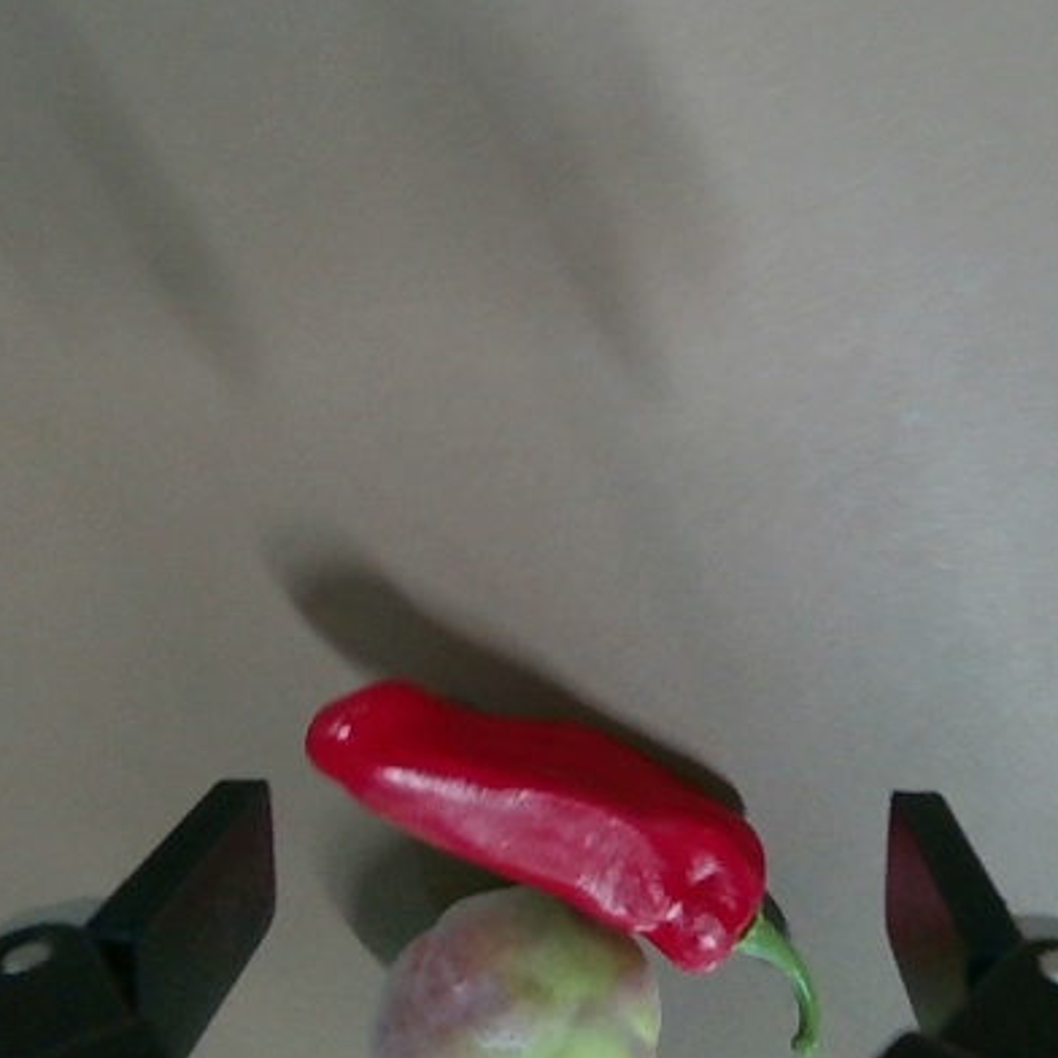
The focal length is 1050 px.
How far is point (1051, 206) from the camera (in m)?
0.239
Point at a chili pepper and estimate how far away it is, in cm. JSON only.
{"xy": [549, 808], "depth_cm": 24.6}
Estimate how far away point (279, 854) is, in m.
0.299
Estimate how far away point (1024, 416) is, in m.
0.256
